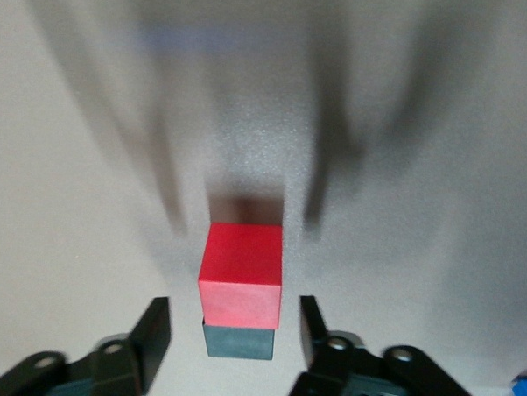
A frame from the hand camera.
<question>Side offset from my fingertips to the black cube at 239,342? Tell me briefly.</question>
<answer>Something like 2 mm right.</answer>
<question>Looking at the image, how far left or right of the fingertips is the red cube at 239,269? Answer in a sentence.</question>
<answer>My estimate is 3 mm right.</answer>
<question>Report the depth value at the red cube at 239,269. Tell me briefly.</question>
<answer>Maybe 147 mm.</answer>
<question>Gripper vs the black cube at 239,342 in the camera picture: move up or move down to point straight at it? Tell me briefly.</question>
<answer>Needs to go down.</answer>
